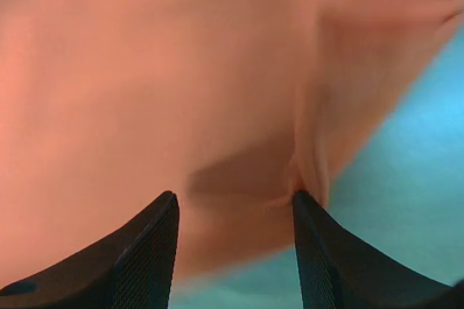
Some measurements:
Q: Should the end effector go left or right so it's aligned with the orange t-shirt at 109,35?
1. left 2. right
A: 1
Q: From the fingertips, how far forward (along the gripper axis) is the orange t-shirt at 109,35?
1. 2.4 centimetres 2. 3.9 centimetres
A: 2
